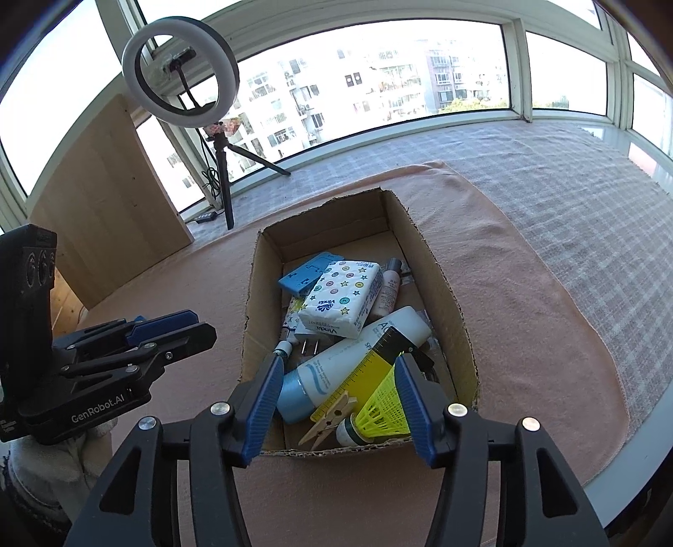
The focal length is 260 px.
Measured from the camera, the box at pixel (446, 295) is 0.188 metres away.
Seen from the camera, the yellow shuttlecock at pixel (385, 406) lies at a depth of 0.152 metres.
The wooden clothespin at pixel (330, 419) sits 0.179 metres from the camera.
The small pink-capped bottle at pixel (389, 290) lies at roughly 0.249 metres from the camera.
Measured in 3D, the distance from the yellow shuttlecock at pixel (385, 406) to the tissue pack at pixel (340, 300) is 0.095 metres.
